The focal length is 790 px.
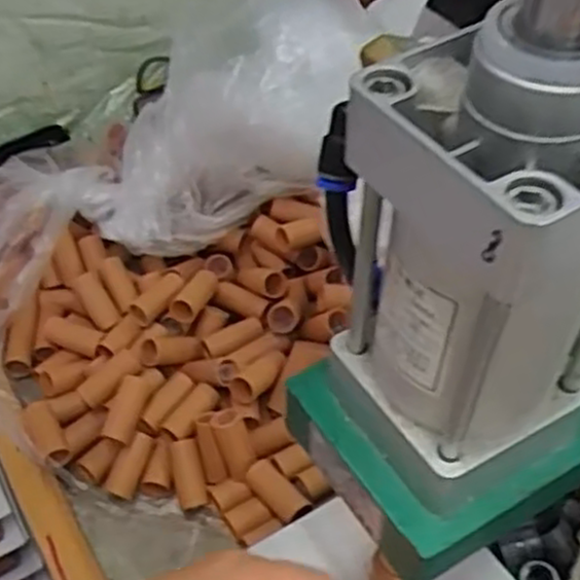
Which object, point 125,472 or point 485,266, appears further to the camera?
point 125,472

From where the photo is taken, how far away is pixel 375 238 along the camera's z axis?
25.7 cm

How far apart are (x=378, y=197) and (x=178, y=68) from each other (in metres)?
0.433

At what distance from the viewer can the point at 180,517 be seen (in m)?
0.522

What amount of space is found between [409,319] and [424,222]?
3.8 centimetres

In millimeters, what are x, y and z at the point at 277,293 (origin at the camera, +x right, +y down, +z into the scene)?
(-10, 3, 604)

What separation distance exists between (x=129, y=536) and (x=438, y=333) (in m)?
0.337

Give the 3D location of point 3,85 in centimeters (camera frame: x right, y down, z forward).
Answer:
(-26.2, -18.7, 71.8)

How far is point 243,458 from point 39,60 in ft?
1.376

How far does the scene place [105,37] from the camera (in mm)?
742

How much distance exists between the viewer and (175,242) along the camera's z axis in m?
0.608

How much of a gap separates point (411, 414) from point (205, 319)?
325 mm

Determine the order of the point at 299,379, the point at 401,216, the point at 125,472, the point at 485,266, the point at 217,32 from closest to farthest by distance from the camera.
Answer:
the point at 485,266 < the point at 401,216 < the point at 299,379 < the point at 125,472 < the point at 217,32

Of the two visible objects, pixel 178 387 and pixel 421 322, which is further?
pixel 178 387

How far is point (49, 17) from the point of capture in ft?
2.290

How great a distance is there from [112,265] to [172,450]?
0.523 feet

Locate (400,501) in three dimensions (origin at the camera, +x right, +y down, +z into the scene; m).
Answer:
(0.041, 0.078, 0.290)

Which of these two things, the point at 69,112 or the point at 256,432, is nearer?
the point at 256,432

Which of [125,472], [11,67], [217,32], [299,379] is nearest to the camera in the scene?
[299,379]

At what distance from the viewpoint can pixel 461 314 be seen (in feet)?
0.762

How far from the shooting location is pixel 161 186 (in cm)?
62.1

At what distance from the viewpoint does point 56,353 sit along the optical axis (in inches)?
23.12

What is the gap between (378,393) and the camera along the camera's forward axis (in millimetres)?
292
